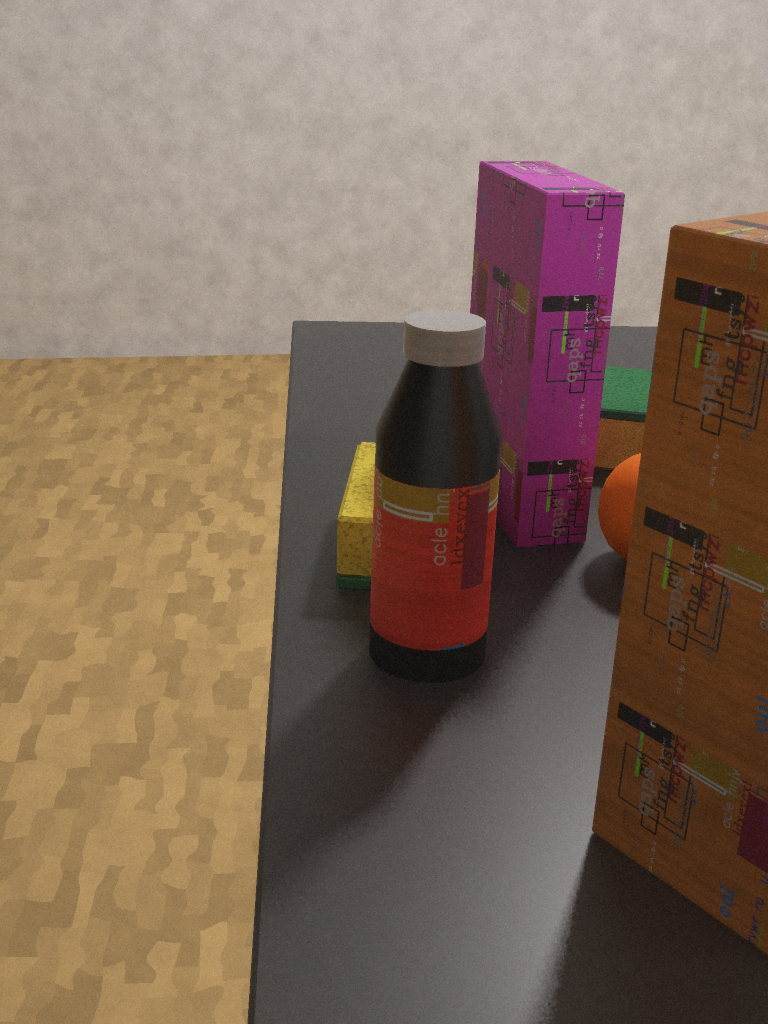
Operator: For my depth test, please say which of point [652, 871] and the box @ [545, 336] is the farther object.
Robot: The box @ [545, 336], by depth.
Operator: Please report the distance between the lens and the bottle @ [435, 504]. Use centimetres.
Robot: Roughly 43.5 centimeters from the viewpoint.
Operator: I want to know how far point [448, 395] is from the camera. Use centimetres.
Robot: The depth is 42.6 centimeters.
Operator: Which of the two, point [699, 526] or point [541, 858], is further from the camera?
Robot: Farther: point [541, 858]
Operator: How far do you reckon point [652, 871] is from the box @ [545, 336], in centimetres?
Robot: About 25.7 centimeters, straight-line.
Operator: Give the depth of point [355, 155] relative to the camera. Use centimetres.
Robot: I'd estimate 308.5 centimeters.
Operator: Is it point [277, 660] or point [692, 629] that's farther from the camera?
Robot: I think point [277, 660].
